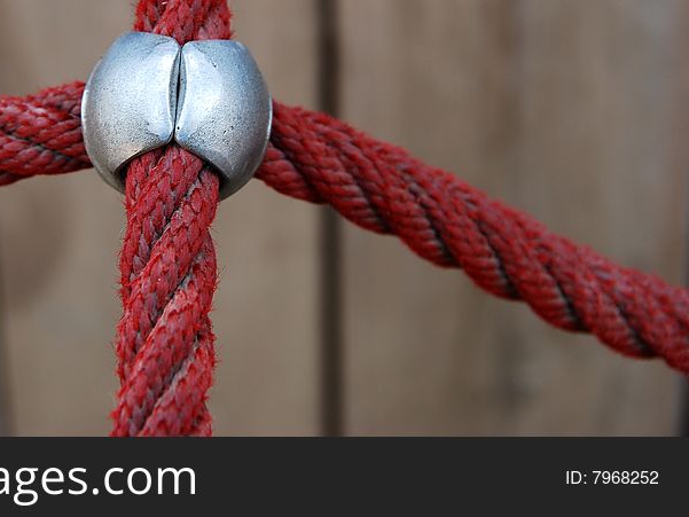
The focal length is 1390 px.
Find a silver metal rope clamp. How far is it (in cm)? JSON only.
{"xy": [175, 106], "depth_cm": 25.2}
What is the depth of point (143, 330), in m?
0.24
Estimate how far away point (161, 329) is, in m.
0.24
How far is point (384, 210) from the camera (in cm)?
28.1
